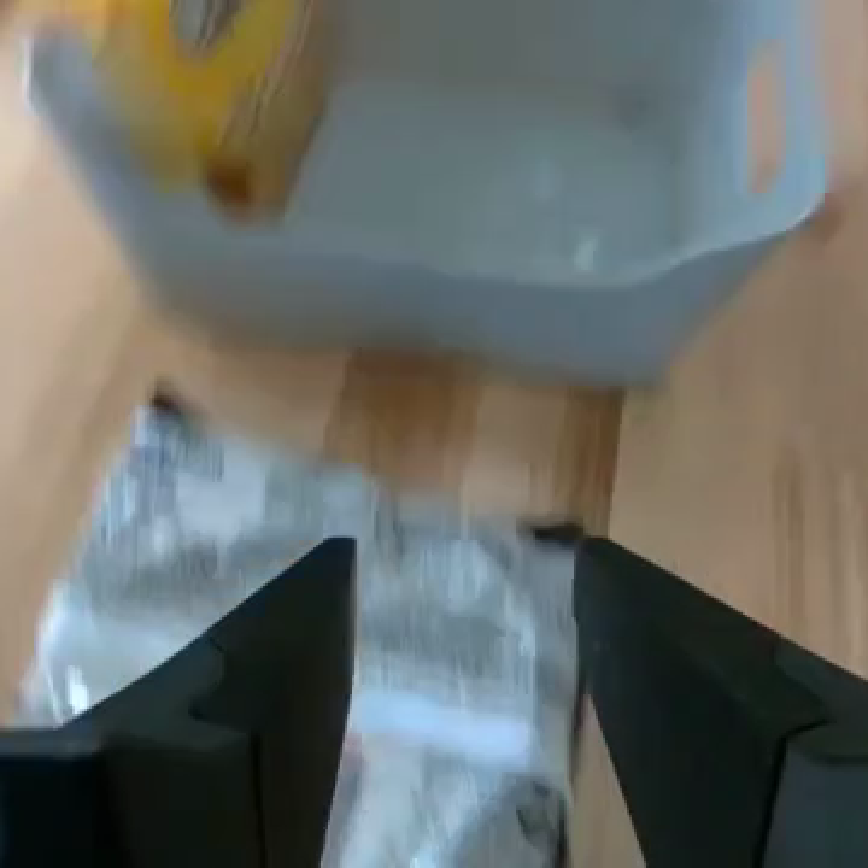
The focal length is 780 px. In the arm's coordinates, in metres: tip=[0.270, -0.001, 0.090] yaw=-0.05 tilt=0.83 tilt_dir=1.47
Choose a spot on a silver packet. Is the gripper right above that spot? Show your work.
Silver packet: pixel (437, 632)
Going straight down, the gripper lands at: (431, 682)
Error right in the picture ≈ 0.000 m
Error up in the picture ≈ 0.011 m
Picture right, in the arm's axes = (cos(yaw), sin(yaw)) = (cos(-0.05), sin(-0.05)) = (0.999, -0.050)
Picture up, in the arm's axes = (-sin(yaw), cos(yaw)) = (0.050, 0.999)
Move = error right * picture right + error up * picture up = 0.000 * (0.999, -0.050) + 0.011 * (0.050, 0.999) = (0.001, 0.011) m
New position = tip + move = (0.270, -0.001) + (0.001, 0.011) = (0.271, 0.010) m
Length of the move = sqrt(0.001^2 + 0.011^2) = 0.011 m
Lined up (within 0.02 m)? 0.011 < 0.02, so yes
